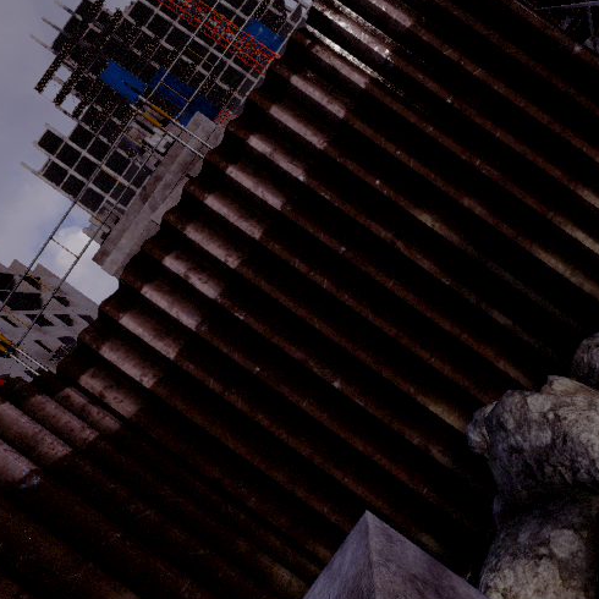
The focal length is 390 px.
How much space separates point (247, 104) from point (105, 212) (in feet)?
16.8

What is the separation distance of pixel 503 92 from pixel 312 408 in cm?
497

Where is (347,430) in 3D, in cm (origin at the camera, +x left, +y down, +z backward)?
(-67, 179, -518)

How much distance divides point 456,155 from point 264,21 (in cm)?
8437

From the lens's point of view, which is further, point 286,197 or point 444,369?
point 286,197

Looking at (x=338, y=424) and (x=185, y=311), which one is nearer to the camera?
(x=338, y=424)

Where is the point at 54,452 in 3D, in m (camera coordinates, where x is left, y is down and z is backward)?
(2.56, 1.63, -4.32)

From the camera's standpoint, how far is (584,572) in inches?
99.1

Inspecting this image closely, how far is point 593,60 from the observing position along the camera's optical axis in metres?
5.03

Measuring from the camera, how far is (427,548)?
16.5 ft

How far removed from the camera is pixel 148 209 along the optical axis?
896 centimetres

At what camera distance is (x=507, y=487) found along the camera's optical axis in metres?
3.50

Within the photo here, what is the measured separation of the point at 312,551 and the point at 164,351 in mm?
3382

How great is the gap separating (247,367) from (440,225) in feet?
10.6

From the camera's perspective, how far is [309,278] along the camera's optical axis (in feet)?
17.5

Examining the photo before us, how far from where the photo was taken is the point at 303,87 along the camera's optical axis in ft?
17.9

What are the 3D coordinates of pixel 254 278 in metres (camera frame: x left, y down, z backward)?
(0.58, -0.28, -5.41)

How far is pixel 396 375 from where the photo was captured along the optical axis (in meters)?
5.14

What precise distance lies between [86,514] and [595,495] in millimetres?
4460

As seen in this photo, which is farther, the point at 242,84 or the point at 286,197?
the point at 242,84

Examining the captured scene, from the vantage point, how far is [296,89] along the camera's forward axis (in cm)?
549
